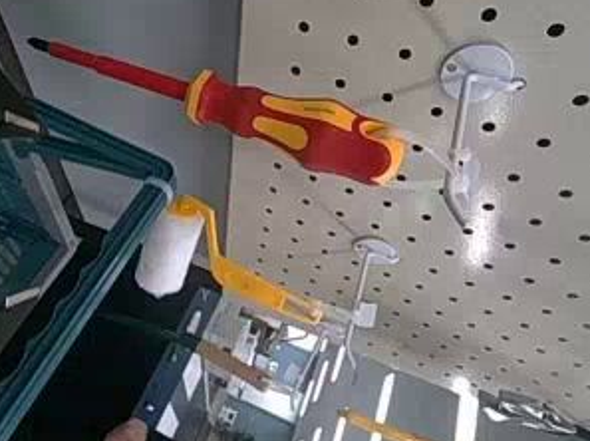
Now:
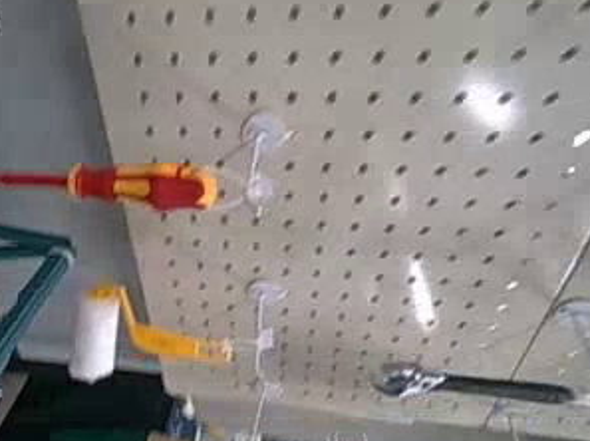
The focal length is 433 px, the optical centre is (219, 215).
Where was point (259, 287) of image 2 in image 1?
[370, 244]
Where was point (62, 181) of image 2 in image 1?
[178, 89]
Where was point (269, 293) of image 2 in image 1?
[379, 253]
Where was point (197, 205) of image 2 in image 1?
[371, 182]
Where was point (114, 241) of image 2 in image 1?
[207, 140]
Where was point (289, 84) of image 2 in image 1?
[565, 7]
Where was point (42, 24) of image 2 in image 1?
out of view
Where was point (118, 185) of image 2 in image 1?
[260, 121]
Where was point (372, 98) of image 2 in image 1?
out of view
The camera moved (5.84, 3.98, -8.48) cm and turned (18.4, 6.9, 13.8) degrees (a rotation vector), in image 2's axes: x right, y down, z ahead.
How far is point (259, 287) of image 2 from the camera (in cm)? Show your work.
Match in image 1: (370, 244)
Lens distortion: small
Without the rotation = (370, 244) rotated by (-18.4, -6.9, -13.8) degrees = (341, 354)
Parallax in x = 341 − 259 = 82 px
Pixels from centre = 341 − 219 = 122 px
Depth = (focal length × move right − pixels from centre × move ahead) ÷ parallax = (433 × 5.84 − 122 × (-8.48)) ÷ 82 = (2528.72 − (-1034.56)) ÷ 82 = 3563.28 ÷ 82 = 43.5 cm
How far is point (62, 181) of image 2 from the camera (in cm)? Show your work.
Match in image 1: (178, 89)
Lens distortion: small
Without the rotation = (178, 89) rotated by (-18.4, -6.9, -13.8) degrees = (115, 249)
Parallax in y = 249 − 181 = 68 px
Pixels from centre = 249 − 215 = 34 px
Depth = (focal length × move down − pixels from centre × move ahead) ÷ parallax = (433 × 3.98 − 34 × (-8.48)) ÷ 68 = (1723.34 − (-288.32)) ÷ 68 = 2011.66 ÷ 68 = 29.6 cm
